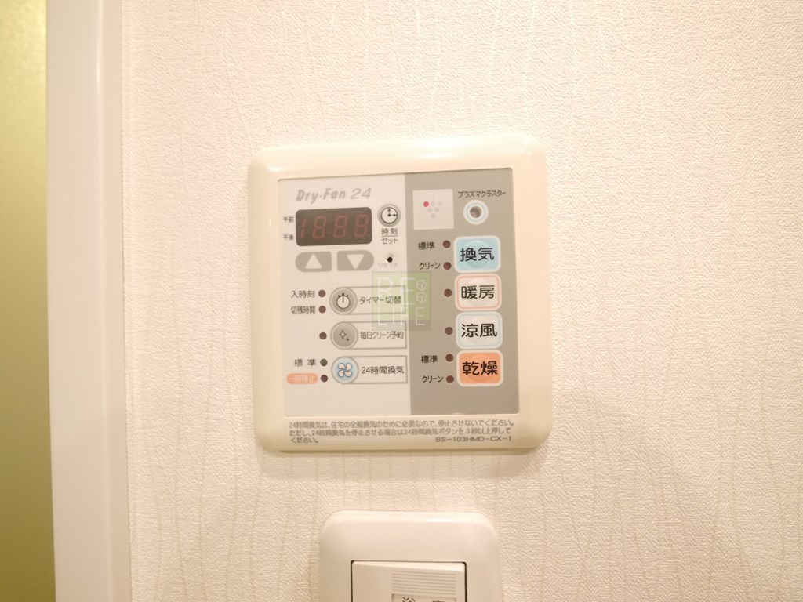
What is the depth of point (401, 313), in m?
0.115
